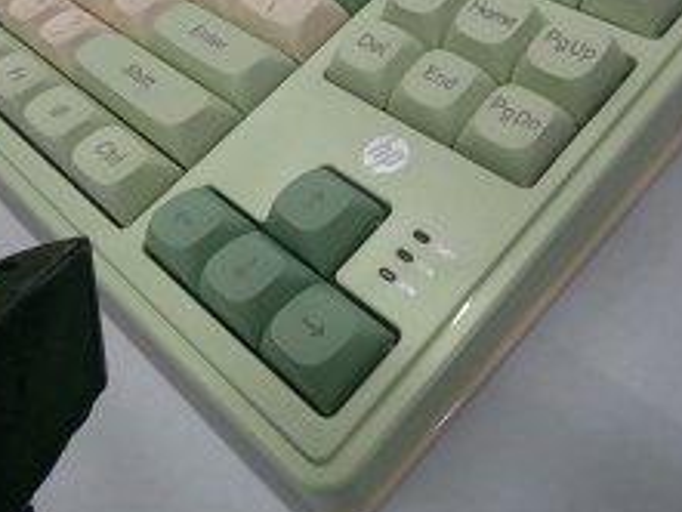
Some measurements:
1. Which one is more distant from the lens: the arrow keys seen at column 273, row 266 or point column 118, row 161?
Point column 118, row 161.
